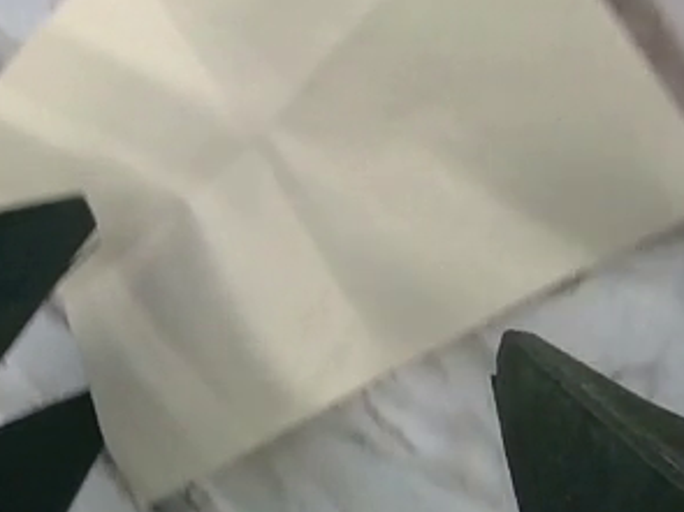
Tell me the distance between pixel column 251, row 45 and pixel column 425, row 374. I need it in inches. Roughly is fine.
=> 4 in
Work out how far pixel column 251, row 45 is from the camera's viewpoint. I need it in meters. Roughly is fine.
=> 0.23 m
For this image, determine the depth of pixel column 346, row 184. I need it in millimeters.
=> 226 mm
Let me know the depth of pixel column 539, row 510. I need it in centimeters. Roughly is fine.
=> 13 cm
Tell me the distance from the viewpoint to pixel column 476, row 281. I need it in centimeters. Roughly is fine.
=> 21 cm
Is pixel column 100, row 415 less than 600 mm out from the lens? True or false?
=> True
